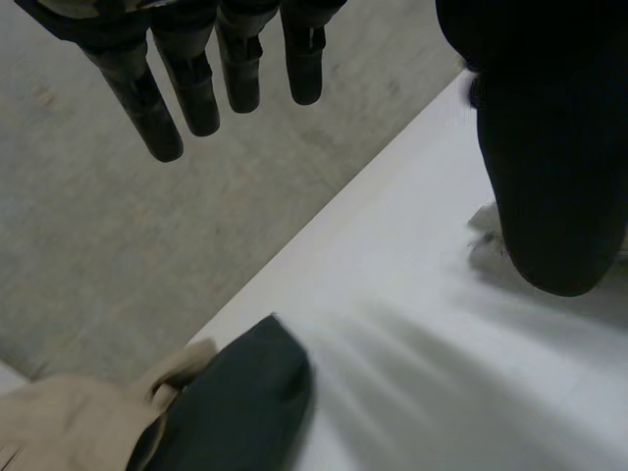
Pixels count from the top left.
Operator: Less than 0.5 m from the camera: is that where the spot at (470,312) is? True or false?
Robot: True.
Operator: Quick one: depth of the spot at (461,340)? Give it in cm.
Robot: 24.5 cm.
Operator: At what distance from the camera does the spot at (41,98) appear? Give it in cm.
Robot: 54.9 cm.
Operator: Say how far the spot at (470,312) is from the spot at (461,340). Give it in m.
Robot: 0.023 m.
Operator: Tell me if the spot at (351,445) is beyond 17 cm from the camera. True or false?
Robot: True.
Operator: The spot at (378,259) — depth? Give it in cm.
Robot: 39.9 cm.
